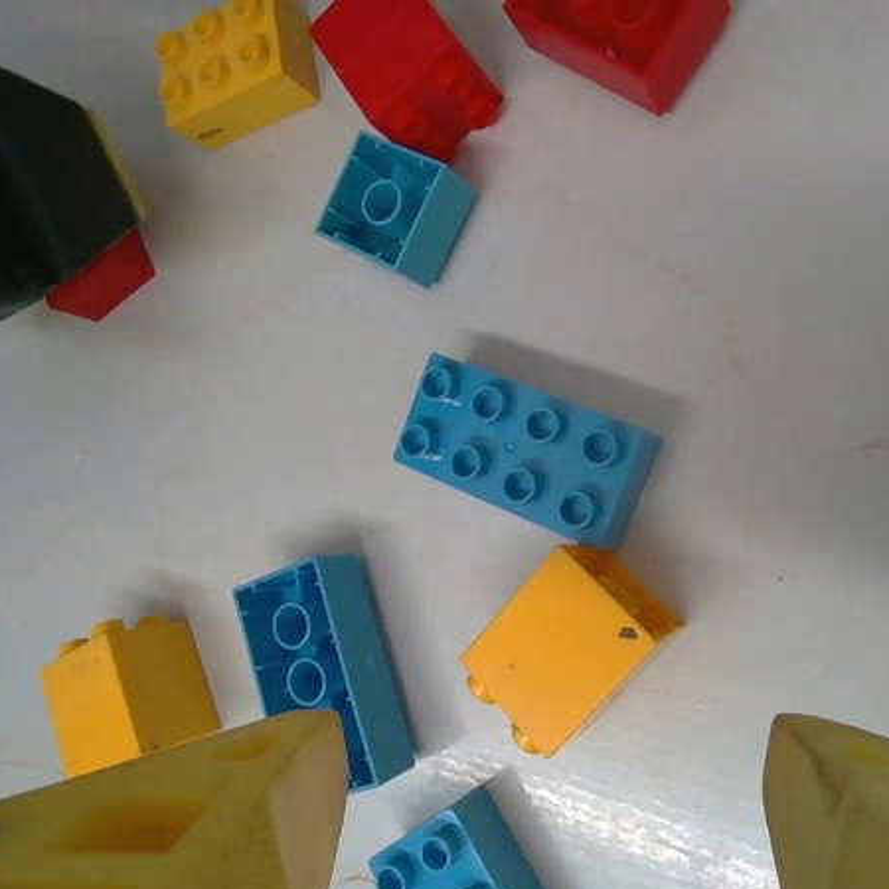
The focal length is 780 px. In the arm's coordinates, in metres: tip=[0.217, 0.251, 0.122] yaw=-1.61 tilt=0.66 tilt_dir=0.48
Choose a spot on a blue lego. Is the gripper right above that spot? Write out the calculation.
Blue lego: at (398, 208)
Going straight down, the gripper lands at: (709, 645)
Error right in the picture ≈ -0.079 m
Error up in the picture ≈ 0.117 m
Picture right, in the arm's axes = (cos(yaw), sin(yaw)) = (cos(-1.61), sin(-1.61)) = (-0.039, -0.999)
Picture up, in the arm's axes = (-sin(yaw), cos(yaw)) = (0.999, -0.039)
Move = error right × picture right + error up × picture up = -0.079 × (-0.039, -0.999) + 0.117 × (0.999, -0.039) = (0.120, 0.074) m
Goal = tip + move = (0.217, 0.251) + (0.120, 0.074) = (0.337, 0.325) m
Length of the move = √(0.120² + 0.074²) = 0.141 m
Lined up (within 0.02 m)? 0.141 ≥ 0.02, so no
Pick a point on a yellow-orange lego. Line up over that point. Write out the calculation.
Yellow-orange lego: at (581, 627)
Going straight down, the gripper lands at: (709, 645)
Error right in the picture ≈ -0.023 m
Error up in the picture ≈ 0.006 m
Picture right, in the arm's axes = (cos(yaw), sin(yaw)) = (cos(-1.61), sin(-1.61)) = (-0.039, -0.999)
Picture up, in the arm's axes = (-sin(yaw), cos(yaw)) = (0.999, -0.039)
Move = error right × picture right + error up × picture up = -0.023 × (-0.039, -0.999) + 0.006 × (0.999, -0.039) = (0.007, 0.023) m
Goal = tip + move = (0.217, 0.251) + (0.007, 0.023) = (0.224, 0.274) m
Length of the move = √(0.007² + 0.023²) = 0.024 m
Lined up before moving (within 0.02 m)? 0.024 ≥ 0.02, so no
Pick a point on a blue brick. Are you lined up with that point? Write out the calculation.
Blue brick: at (309, 617)
Going straight down, the gripper lands at: (709, 645)
Error right in the picture ≈ -0.105 m
Error up in the picture ≈ 0.005 m
Picture right, in the arm's axes = (cos(yaw), sin(yaw)) = (cos(-1.61), sin(-1.61)) = (-0.039, -0.999)
Picture up, in the arm's axes = (-sin(yaw), cos(yaw)) = (0.999, -0.039)
Move = error right × picture right + error up × picture up = -0.105 × (-0.039, -0.999) + 0.005 × (0.999, -0.039) = (0.009, 0.105) m
Goal = tip + move = (0.217, 0.251) + (0.009, 0.105) = (0.226, 0.356) m
Length of the move = √(0.009² + 0.105²) = 0.105 m
Lined up (within 0.02 m)? 0.105 ≥ 0.02, so no
